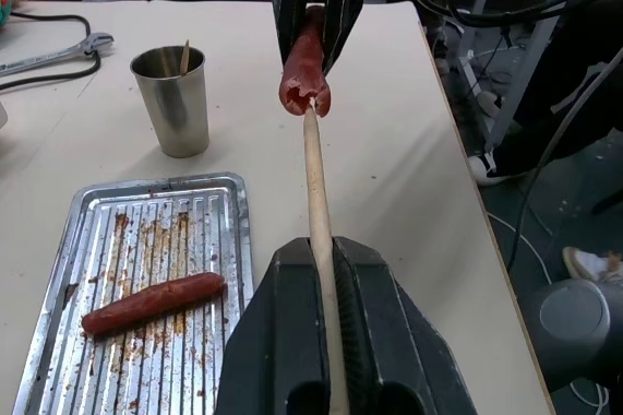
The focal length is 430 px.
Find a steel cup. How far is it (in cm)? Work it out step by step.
Location: (171, 98)
Edge pixels: (161, 47), (202, 152)
Size in the image = sqrt((202 - 161)**2 + (152 - 47)**2) = 113 px
True size ~ 9.7 cm
Depth = focal length * true size / size in the image = 430 * 9.7 / 113 = 36.9 cm
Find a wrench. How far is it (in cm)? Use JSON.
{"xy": [51, 57], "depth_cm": 53.2}
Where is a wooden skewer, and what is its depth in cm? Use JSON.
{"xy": [318, 212], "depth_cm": 10.5}
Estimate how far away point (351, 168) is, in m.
0.39
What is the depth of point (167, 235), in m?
0.33
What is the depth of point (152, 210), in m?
0.34
